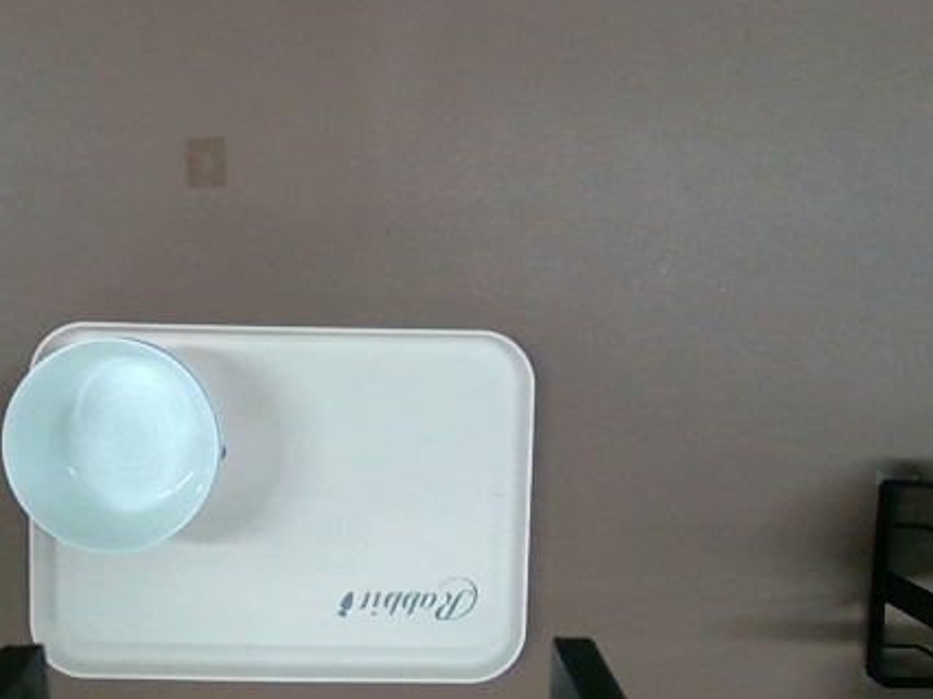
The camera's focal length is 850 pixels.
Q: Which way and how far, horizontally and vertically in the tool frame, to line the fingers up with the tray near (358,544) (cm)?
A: 1.0 cm to the right and 9.9 cm down
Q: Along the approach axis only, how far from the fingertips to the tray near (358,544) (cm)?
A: 35.6 cm
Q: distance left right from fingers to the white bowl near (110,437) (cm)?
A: 13.7 cm to the left
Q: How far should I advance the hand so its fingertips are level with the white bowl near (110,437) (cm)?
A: 33.9 cm
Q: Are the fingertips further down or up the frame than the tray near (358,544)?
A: down
